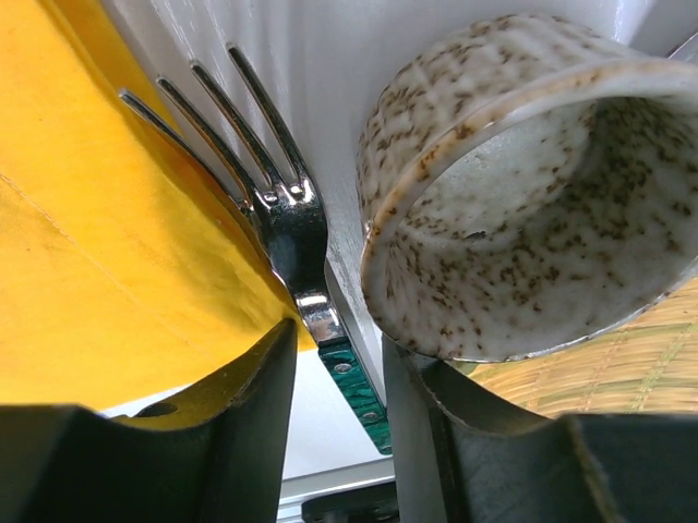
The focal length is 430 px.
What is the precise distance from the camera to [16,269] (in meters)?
0.112

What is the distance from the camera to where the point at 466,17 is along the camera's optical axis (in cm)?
8.3

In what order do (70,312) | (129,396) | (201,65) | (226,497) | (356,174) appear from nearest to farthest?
(226,497), (201,65), (356,174), (70,312), (129,396)

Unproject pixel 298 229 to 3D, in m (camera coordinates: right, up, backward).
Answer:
(-0.013, 0.010, -0.114)

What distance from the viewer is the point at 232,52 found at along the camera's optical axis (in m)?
0.082

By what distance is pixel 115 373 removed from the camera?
153 millimetres

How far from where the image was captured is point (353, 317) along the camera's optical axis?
0.148m

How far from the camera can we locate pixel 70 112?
0.084m

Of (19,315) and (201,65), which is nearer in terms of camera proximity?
(201,65)

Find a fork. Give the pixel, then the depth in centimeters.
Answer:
(295, 234), 11.5 centimeters

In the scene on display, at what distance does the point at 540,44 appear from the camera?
7.0 cm

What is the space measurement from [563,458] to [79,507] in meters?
0.037

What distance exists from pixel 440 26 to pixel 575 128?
4.2cm

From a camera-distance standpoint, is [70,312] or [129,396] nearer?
[70,312]

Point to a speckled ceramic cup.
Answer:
(513, 196)

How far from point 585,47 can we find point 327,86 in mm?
48

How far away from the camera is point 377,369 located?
177mm

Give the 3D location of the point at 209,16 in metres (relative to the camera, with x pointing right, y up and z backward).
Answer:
(-0.025, 0.045, -0.077)
